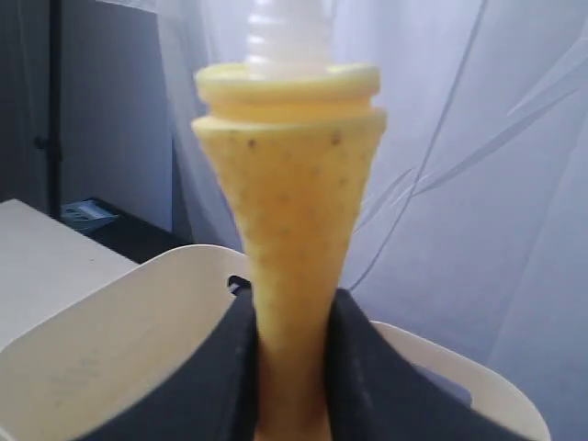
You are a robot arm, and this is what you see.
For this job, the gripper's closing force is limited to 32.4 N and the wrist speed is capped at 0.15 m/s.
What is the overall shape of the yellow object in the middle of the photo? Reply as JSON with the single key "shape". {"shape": "tapered, wider at the top and narrower towards the bottom"}
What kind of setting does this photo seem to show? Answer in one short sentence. It seems to be an indoor workspace with a sheet hung across the back.
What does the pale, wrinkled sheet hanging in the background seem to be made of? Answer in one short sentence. It seems to be made of thin plastic or fabric.
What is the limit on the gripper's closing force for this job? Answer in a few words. 32.4 N
Quick one: the spot at pixel column 333, row 96 nearer the lens than the spot at pixel column 176, row 238? yes
Of the two, the spot at pixel column 143, row 39 and the spot at column 289, row 240, which one is farther back? spot at pixel column 143, row 39
